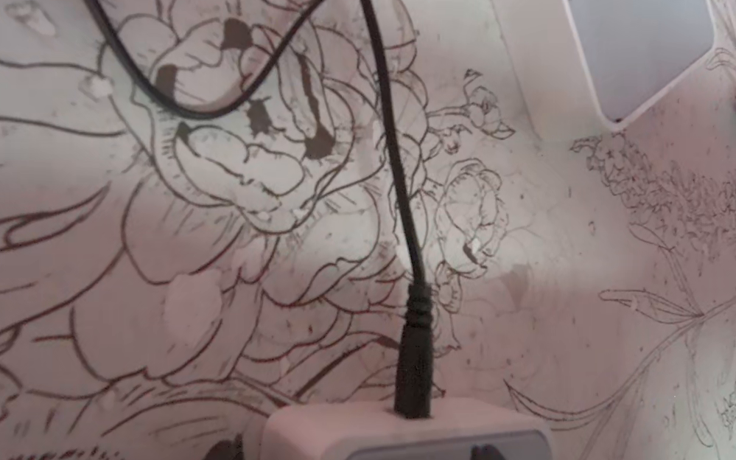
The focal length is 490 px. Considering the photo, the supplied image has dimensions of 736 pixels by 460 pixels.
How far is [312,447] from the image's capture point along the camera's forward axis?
9.1 cm

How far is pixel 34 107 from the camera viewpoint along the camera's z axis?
0.08 meters

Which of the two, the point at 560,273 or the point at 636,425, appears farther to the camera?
the point at 636,425

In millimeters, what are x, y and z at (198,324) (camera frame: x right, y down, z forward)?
(-33, 17, 98)

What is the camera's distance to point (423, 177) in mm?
133

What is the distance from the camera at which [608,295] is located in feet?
0.60

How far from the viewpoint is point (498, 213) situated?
15.1 centimetres

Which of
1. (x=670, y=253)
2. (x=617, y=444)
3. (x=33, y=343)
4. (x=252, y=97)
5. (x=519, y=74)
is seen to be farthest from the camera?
(x=670, y=253)

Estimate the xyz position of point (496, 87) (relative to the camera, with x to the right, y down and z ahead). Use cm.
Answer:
(3.9, -4.2, 15.3)

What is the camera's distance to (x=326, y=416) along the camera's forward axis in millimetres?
104

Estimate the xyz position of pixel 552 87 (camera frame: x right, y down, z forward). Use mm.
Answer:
(56, -41, 151)

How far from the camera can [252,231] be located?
0.343 feet

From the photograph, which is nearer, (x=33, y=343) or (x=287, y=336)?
(x=33, y=343)

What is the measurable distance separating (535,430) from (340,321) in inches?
2.05

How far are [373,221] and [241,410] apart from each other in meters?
0.05

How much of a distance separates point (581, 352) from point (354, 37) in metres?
0.12

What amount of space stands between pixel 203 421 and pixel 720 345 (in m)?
0.24

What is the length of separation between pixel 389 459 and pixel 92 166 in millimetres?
74

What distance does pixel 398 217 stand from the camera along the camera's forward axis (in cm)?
12.8

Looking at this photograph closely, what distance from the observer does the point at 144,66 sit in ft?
0.30

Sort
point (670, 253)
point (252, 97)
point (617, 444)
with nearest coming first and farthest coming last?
point (252, 97), point (617, 444), point (670, 253)

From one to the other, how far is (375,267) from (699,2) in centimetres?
17.2

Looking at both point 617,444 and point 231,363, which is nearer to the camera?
point 231,363
